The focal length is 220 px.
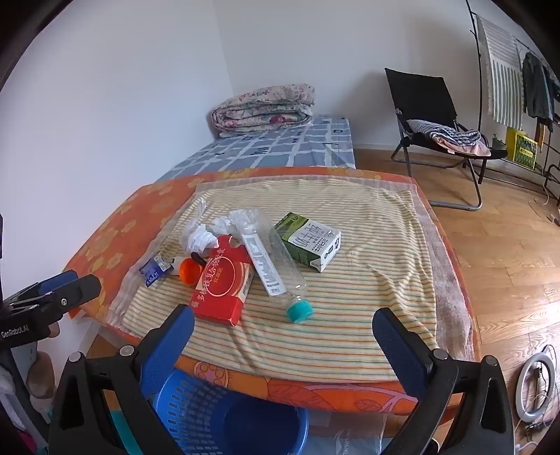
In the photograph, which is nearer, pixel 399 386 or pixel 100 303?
pixel 399 386

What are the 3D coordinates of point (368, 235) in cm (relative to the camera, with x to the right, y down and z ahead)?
(16.3, -1.4, 38.4)

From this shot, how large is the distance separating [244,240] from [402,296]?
0.26 m

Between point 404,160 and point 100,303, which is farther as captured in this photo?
point 404,160

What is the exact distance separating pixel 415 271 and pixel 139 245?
25.02 inches

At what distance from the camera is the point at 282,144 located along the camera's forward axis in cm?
102.3

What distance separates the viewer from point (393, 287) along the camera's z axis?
11.15 inches

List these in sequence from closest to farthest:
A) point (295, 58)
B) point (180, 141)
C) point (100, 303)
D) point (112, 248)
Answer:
point (100, 303)
point (112, 248)
point (180, 141)
point (295, 58)

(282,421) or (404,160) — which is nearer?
(282,421)

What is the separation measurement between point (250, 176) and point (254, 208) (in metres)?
0.23

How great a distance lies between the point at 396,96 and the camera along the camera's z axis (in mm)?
1104

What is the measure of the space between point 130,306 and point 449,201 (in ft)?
4.86

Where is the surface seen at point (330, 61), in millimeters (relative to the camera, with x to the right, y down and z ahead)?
(396, -1486, 1262)

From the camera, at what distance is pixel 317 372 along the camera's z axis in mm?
225

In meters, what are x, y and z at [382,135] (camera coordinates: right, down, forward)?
(0.886, -0.946, 1.580)

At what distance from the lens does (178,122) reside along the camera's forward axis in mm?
1082

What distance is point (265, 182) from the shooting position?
0.58 meters

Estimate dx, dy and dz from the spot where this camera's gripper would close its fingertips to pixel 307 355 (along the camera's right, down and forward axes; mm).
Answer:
(31, 104, 114)

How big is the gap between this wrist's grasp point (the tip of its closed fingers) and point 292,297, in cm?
18.1

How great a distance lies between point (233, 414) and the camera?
41.1cm

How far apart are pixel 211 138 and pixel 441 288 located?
1651 millimetres

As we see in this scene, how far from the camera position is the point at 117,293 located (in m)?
0.37

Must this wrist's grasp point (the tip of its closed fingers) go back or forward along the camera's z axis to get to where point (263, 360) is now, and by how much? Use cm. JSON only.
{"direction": "forward", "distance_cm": 11.4}

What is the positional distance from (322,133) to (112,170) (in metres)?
1.13

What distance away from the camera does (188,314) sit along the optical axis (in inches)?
3.69

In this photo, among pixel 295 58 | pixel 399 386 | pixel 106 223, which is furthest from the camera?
pixel 295 58

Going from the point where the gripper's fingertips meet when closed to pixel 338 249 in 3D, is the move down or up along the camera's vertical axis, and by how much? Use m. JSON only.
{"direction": "up", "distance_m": 0.027}
